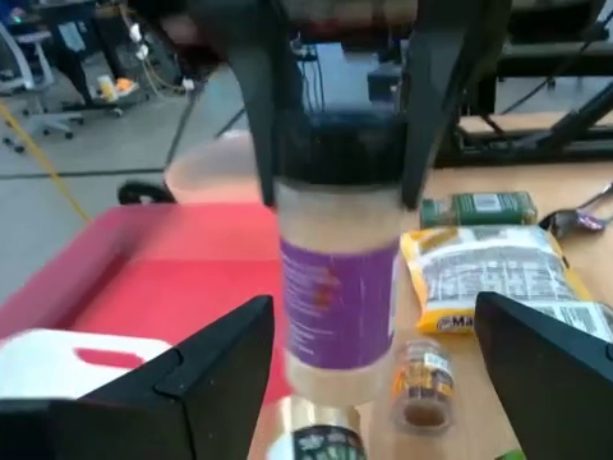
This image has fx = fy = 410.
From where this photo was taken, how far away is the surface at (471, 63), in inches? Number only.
6
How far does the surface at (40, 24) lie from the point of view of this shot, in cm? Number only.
343
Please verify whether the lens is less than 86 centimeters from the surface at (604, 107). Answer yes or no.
Yes
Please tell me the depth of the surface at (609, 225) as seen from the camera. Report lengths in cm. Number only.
40
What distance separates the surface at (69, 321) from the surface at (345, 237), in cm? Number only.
37
